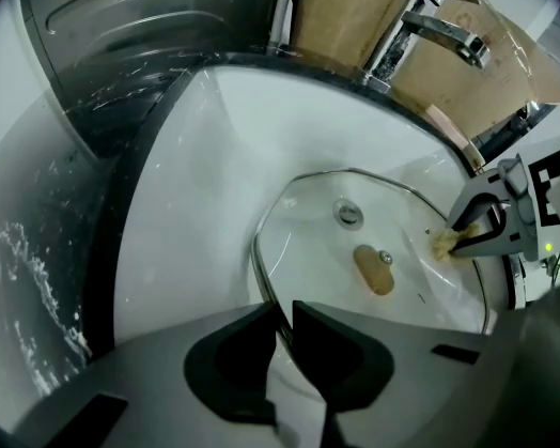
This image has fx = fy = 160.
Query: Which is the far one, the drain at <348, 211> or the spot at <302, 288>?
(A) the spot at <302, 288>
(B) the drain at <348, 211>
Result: (B)
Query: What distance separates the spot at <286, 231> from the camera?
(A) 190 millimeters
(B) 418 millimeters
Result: (A)
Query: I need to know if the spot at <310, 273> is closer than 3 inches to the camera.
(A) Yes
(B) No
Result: (B)
